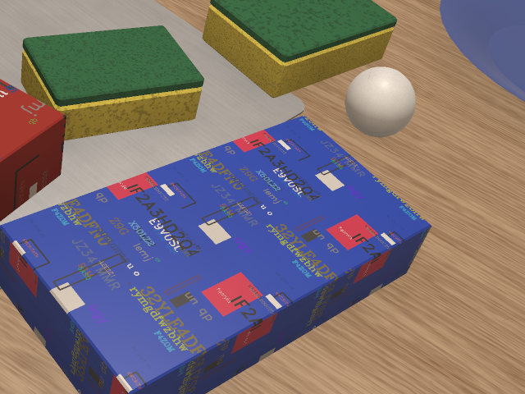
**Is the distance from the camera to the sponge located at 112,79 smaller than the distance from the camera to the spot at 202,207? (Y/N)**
N

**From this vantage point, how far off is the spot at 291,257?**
approximately 0.353m

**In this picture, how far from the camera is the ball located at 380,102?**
approximately 0.472m

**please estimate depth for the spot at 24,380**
approximately 0.322m

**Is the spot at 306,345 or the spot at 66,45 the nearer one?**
the spot at 306,345

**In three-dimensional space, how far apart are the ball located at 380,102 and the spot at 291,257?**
approximately 0.154m

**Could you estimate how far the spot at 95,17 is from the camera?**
approximately 0.522m

